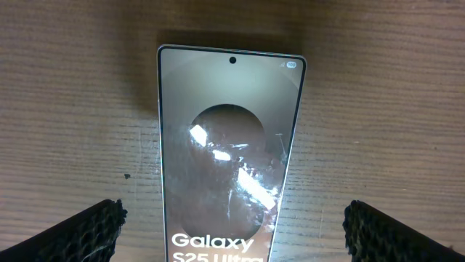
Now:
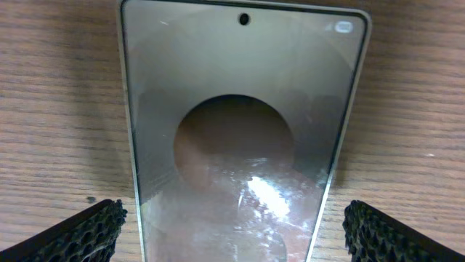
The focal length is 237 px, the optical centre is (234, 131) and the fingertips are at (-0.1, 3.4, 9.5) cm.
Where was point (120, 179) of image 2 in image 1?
[149, 161]
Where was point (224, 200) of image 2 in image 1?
[220, 173]
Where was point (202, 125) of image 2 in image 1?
[207, 123]
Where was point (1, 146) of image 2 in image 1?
[68, 139]
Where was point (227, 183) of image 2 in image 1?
[223, 160]
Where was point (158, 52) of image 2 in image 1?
[180, 79]
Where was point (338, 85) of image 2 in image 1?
[290, 98]
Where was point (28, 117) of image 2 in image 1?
[89, 119]
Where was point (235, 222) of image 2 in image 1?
[228, 188]
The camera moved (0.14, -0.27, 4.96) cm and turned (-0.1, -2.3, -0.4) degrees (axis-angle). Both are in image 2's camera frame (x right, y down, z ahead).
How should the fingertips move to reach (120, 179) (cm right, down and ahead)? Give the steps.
In image 1: (149, 161)
Lens distortion: small
With the camera's turn undone = (149, 161) rotated by (0.1, 2.3, 0.4) degrees = (159, 160)
Disparity in x = 159 - 120 = 39 px
Pixels from centre = 159 - 234 = -75 px
Depth = (focal length · move right - pixels from centre · move ahead) / disparity = (237 · 0.14 - (-75) · 4.96) / 39 = (33.18 - (-372)) / 39 = 405.18 / 39 = 10.4 cm
Right of the camera = (x - centre x) · depth / focal length = (120 - 234) · 10.4 / 237 = -5.0 cm
Down from the camera = (y - centre y) · depth / focal length = (179 - 131) · 10.4 / 237 = 2.1 cm
From the fingertips = (right, down, depth) - fingertips = (-5.0, 2.1, 10.4) - (-0.1, 3.4, 9.5) = (-4.9, -1.3, 0.9) cm
Between the fingers? maybe
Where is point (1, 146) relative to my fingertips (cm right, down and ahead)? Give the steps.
In image 1: (68, 139)
Lens distortion: small
With the camera's turn undone = (68, 139) rotated by (0.1, 2.3, 0.4) degrees = (82, 137)
Disparity in x = 82 - 1 = 81 px
Pixels from centre = 82 - 234 = -152 px
Depth = (focal length · move right - pixels from centre · move ahead) / disparity = (237 · 0.14 - (-152) · 4.96) / 81 = (33.18 - (-753.92)) / 81 = 787.1 / 81 = 9.7 cm
Right of the camera = (x - centre x) · depth / focal length = (1 - 234) · 9.7 / 237 = -9.5 cm
Down from the camera = (y - centre y) · depth / focal length = (146 - 131) · 9.7 / 237 = 0.6 cm
From the fingertips = (right, down, depth) - fingertips = (-9.5, 0.6, 9.7) - (-0.1, 3.4, 9.5) = (-9.4, -2.8, 0.2) cm
Between the fingers? no
